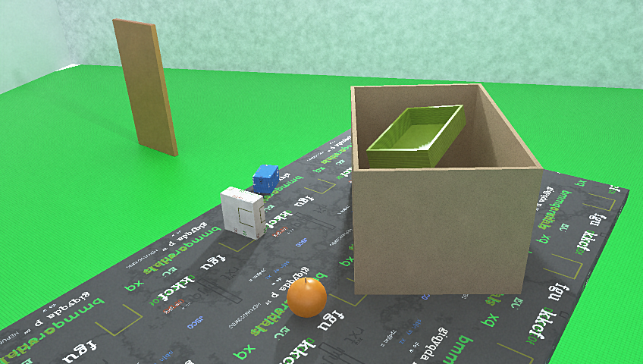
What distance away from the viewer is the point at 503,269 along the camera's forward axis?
2.662 ft

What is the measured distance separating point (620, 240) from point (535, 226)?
5.179ft

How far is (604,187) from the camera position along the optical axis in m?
1.118

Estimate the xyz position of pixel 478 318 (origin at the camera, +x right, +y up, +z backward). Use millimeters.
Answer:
(233, -203, -788)

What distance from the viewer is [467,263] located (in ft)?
2.653

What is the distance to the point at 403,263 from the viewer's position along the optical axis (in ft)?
2.667

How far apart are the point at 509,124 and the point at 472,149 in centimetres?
24.7

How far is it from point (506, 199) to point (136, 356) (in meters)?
0.566

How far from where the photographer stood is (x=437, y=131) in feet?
3.302

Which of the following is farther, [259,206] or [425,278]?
[259,206]

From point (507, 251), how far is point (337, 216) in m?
0.360

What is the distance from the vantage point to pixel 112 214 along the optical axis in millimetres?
2628

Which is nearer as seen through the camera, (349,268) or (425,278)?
(425,278)

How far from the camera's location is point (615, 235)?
91.51 inches

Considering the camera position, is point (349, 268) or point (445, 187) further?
point (349, 268)

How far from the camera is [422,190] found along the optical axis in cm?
75.2

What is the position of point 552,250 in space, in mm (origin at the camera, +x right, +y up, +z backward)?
(404, -120, -930)

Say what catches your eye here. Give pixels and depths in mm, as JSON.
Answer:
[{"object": "box", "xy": [265, 179], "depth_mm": 1130}, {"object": "tray", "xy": [417, 136], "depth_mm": 1013}]
